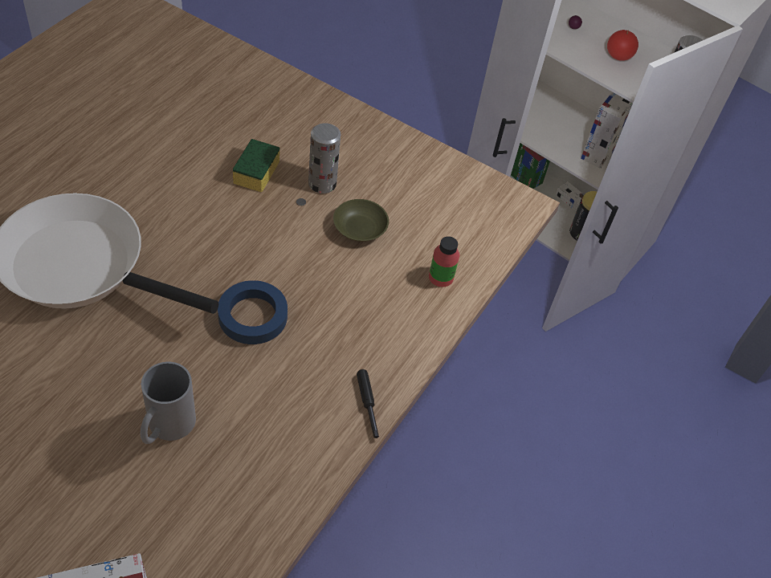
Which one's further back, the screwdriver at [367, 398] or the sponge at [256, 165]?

sponge

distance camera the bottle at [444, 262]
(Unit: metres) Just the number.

1.59

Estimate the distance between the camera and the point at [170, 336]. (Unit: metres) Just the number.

1.52

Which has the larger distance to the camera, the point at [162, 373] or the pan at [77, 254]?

pan at [77, 254]

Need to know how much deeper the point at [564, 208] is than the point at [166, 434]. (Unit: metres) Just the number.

1.45

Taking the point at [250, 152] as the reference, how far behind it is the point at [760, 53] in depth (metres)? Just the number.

1.50

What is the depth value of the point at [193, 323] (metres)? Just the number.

1.54

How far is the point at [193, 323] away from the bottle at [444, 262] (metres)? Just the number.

0.43

